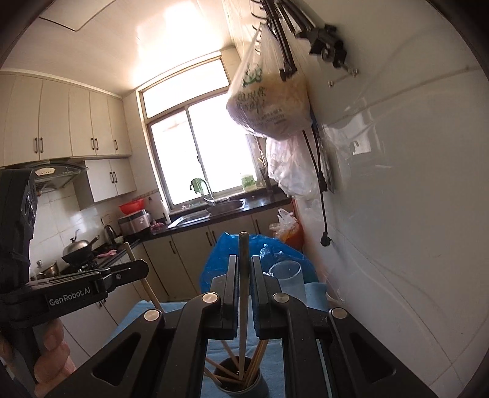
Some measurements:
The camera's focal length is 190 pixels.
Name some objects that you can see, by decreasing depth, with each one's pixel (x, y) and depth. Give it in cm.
1. red plastic basin: [133, 206]; 186.8 cm
2. stainless steel sink: [199, 215]; 175.1 cm
3. black electric kettle: [110, 235]; 164.2 cm
4. stainless steel sink: [222, 208]; 161.9 cm
5. silver rice cooker: [131, 223]; 154.1 cm
6. white plastic bag: [288, 225]; 120.3 cm
7. blue plastic bag: [270, 251]; 74.0 cm
8. white plastic bag: [290, 164]; 60.3 cm
9. clear plastic cup: [288, 273]; 42.8 cm
10. white plastic bag: [259, 100]; 40.5 cm

